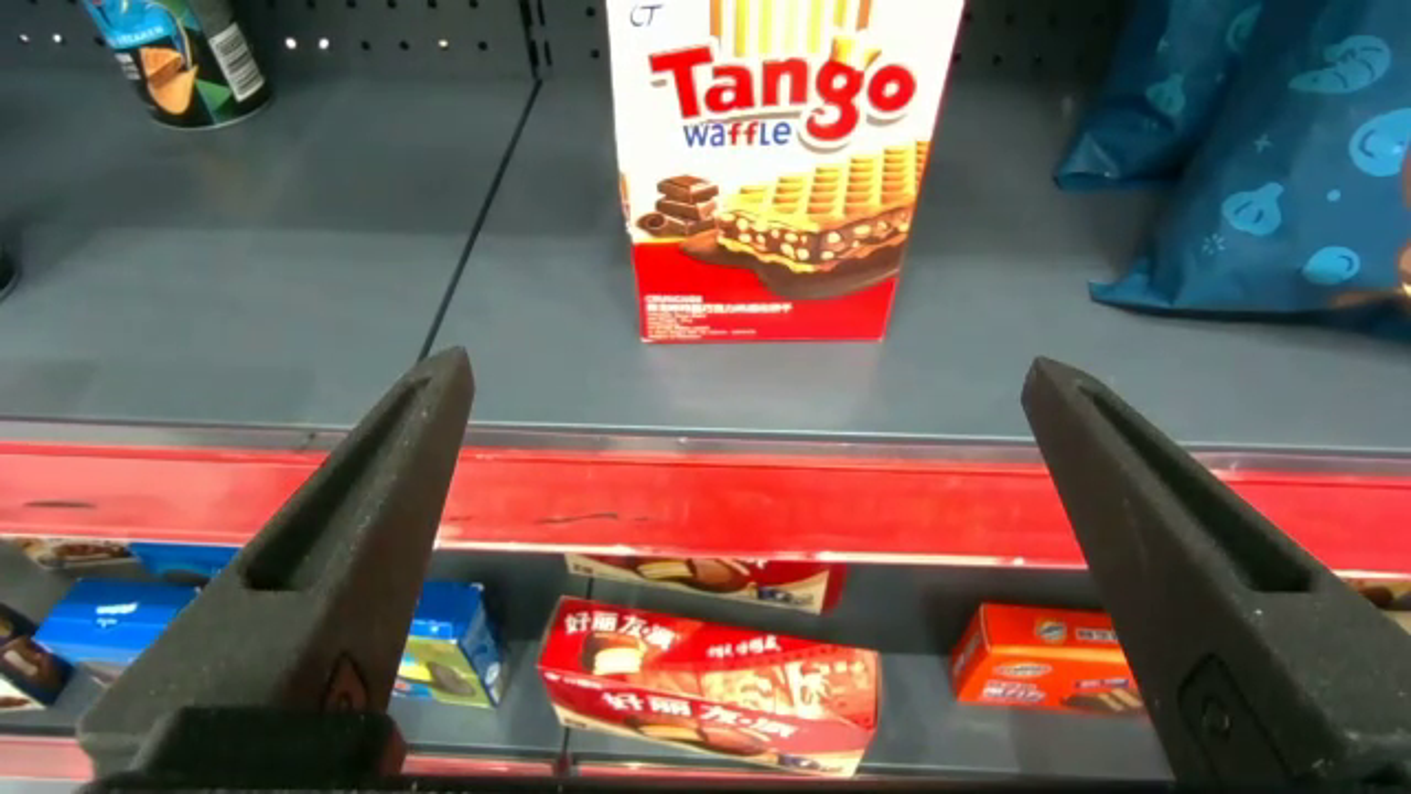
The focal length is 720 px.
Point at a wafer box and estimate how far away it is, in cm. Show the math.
Position in the image: (770, 164)
Edge pixels: (620, 172), (922, 172)
Span in the image = 922 − 620 = 302 px
Physical span ≈ 9.7 cm
Depth = focal length × physical span / span in the image = 720 × 9.7 / 302 = 23.1 cm
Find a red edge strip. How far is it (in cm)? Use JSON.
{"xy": [885, 506], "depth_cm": 25.0}
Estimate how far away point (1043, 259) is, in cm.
32.0
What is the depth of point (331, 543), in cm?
8.2
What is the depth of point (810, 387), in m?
0.269
